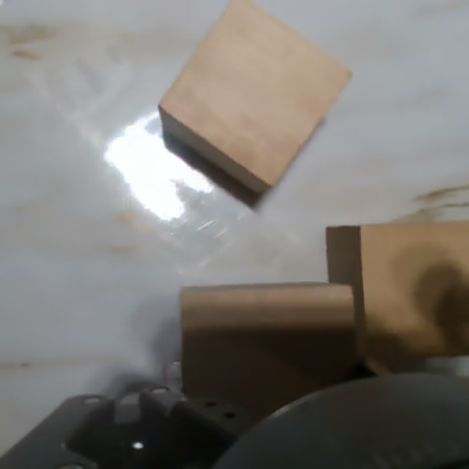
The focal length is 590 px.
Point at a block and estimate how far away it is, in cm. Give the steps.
Position in the image: (249, 99)
Edges: (193, 56), (309, 136)
Span in the image = √((309 − 193)² + (136 − 56)²) = 141 px
Actual span ≈ 5.9 cm
Depth = focal length × actual span ÷ span in the image = 590 × 5.9 ÷ 141 = 24.7 cm
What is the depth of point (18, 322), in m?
0.31
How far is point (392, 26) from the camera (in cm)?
30.5
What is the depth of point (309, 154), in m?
0.31
